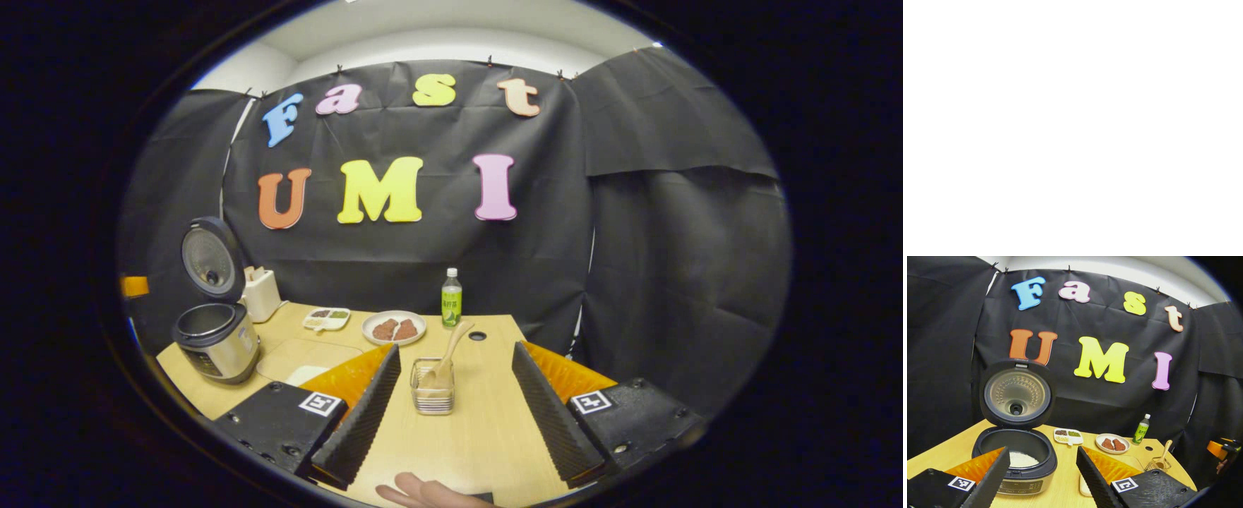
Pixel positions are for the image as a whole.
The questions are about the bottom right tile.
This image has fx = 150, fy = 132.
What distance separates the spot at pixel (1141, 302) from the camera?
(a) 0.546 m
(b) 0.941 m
b
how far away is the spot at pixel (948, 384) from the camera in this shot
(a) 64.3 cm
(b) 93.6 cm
a
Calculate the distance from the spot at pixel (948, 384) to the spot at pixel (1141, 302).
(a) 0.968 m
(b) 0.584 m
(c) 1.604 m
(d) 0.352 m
c
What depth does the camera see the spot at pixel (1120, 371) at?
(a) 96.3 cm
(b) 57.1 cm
a
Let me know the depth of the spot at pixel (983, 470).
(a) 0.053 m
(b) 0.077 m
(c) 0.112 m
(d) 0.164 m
b
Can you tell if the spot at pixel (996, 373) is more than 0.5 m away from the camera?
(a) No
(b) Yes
a
